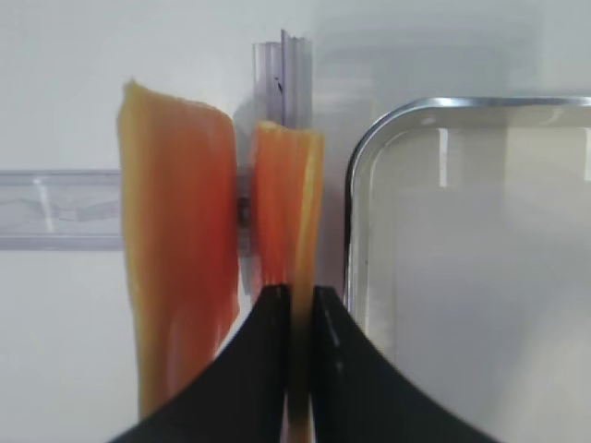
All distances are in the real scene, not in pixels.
Q1. Measure how far pixel column 535, row 241 and pixel column 508, row 80 are from each other.
A1. ~66 mm

Q2. I'm checking: pixel column 329, row 230 further than 90 mm from the camera? Answer yes or no.
A2. yes

Q3. So how far away from us is pixel column 139, row 221 in this picture?
A3. ~92 mm

Q4. how far away is pixel column 486, row 17 from the camera in this shot
A4. ~169 mm

Q5. dist pixel column 139, row 221 to pixel column 271, row 71?
A5. ~102 mm

Q6. How far is pixel column 229, row 65 from where the picture was taken?
A6. ~180 mm

Q7. Find the depth of pixel column 535, row 241.
A7. ~187 mm

